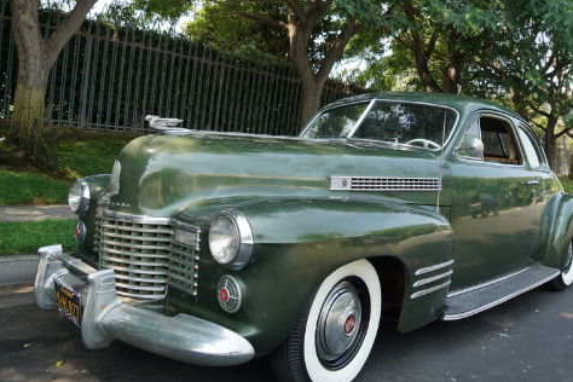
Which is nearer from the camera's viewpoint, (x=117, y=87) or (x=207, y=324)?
(x=207, y=324)

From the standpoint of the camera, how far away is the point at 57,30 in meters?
8.13

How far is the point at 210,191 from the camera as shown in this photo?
9.26 feet

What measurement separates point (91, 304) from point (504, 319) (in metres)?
3.33

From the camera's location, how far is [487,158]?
458 cm

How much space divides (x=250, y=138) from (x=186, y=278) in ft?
3.61

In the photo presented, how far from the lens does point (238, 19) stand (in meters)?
13.4

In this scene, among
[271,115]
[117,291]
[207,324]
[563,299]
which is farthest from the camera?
[271,115]

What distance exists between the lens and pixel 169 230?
2.67 metres

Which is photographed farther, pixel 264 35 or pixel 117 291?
pixel 264 35

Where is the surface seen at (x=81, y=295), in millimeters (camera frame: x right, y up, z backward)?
(-1014, -517, -2536)

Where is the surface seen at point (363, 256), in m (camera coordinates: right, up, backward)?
(0.40, -0.34, -2.67)

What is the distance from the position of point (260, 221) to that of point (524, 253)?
3.16 meters

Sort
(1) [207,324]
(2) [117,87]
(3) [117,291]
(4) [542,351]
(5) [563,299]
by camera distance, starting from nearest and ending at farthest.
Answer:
(1) [207,324], (3) [117,291], (4) [542,351], (5) [563,299], (2) [117,87]

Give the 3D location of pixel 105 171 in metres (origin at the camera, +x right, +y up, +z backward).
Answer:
(-3.05, 0.34, -8.73)

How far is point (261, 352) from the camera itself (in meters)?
2.36

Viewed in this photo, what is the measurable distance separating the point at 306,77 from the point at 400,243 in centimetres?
812

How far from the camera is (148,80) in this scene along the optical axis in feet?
36.0

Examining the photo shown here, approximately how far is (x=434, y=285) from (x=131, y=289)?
178cm

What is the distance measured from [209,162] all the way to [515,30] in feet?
30.2

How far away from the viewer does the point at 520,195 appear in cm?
444

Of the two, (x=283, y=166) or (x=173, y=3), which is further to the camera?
(x=173, y=3)

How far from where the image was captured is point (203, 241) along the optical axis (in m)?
2.49
